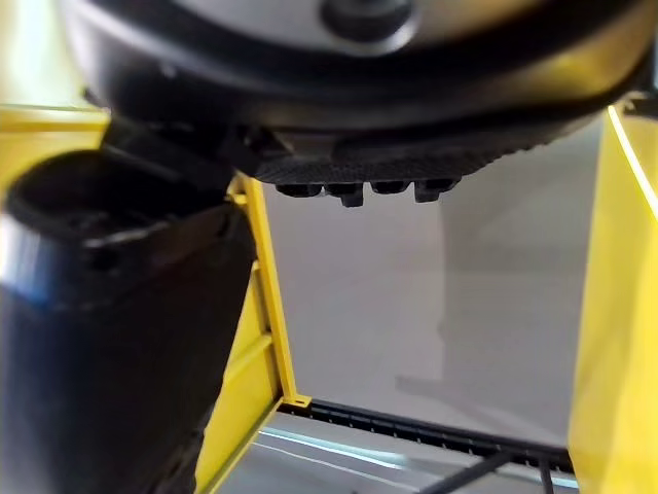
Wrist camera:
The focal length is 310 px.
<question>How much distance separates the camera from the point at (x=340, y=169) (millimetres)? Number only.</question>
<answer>80</answer>
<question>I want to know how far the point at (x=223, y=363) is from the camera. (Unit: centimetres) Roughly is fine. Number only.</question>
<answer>7</answer>
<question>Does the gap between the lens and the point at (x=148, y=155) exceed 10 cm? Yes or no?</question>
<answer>no</answer>
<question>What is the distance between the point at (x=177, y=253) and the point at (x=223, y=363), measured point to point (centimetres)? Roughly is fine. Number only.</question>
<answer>3</answer>
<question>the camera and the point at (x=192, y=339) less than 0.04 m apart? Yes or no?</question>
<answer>no</answer>
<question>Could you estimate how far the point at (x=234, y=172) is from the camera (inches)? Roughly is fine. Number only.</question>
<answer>3</answer>
